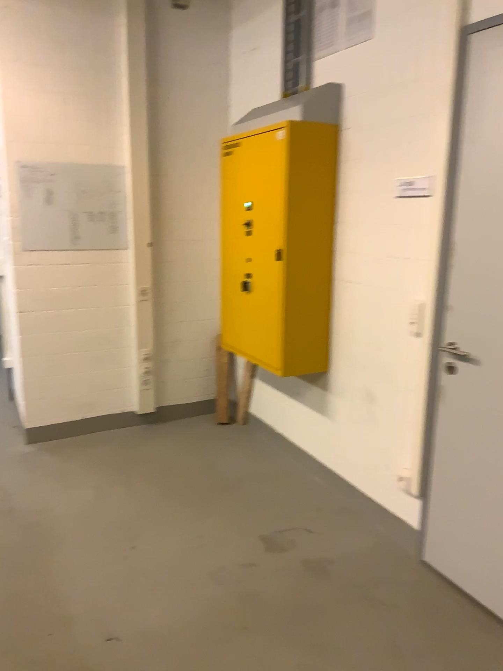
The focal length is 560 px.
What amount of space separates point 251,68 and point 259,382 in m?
2.08

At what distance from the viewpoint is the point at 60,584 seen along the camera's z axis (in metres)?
2.34

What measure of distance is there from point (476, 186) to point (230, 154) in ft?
5.49

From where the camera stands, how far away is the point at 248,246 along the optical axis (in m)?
3.20

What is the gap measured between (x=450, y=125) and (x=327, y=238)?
0.90 meters

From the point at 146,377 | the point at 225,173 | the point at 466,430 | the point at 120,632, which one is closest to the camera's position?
the point at 120,632

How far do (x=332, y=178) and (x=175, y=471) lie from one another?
1.92 metres

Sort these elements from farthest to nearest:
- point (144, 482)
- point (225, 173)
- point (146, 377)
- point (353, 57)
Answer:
point (146, 377), point (225, 173), point (144, 482), point (353, 57)

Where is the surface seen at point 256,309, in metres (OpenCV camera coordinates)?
(0.04, -0.11, 3.18)

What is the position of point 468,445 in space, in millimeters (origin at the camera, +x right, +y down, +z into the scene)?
(879, 472, 2244)

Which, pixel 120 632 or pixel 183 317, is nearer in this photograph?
pixel 120 632

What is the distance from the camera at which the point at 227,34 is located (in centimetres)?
385

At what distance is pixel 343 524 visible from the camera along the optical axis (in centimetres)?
281

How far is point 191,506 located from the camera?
2.97 metres

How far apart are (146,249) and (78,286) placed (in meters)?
0.52

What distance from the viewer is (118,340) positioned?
12.8ft

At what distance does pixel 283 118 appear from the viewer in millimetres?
2932

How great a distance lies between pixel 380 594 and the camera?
230cm

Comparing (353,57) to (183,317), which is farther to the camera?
(183,317)

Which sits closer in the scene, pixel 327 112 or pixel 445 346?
pixel 445 346

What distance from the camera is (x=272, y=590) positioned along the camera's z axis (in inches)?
91.6

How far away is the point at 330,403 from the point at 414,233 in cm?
113

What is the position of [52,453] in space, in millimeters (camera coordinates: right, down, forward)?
(-1272, 805, 3584)
